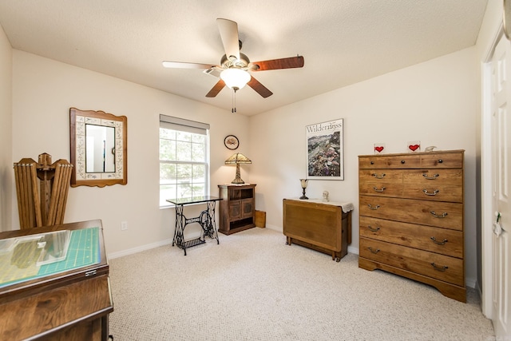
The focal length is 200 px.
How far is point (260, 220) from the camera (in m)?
4.297
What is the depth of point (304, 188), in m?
3.426
